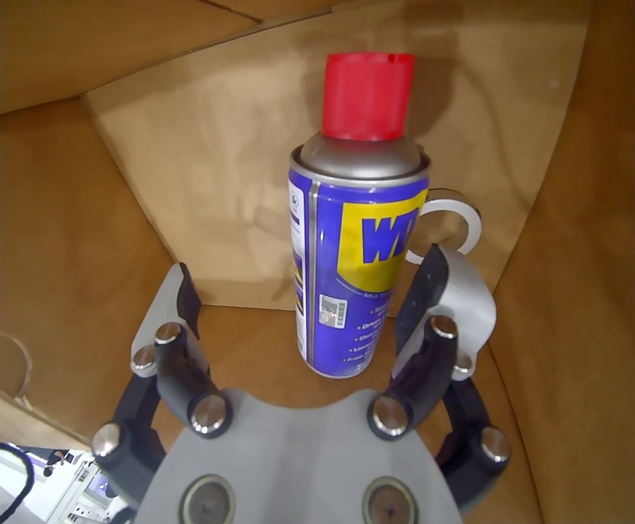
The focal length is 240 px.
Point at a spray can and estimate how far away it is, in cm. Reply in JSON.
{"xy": [358, 179], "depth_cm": 8.8}
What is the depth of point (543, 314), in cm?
12.4
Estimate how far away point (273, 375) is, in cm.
19.6
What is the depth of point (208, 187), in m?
0.18
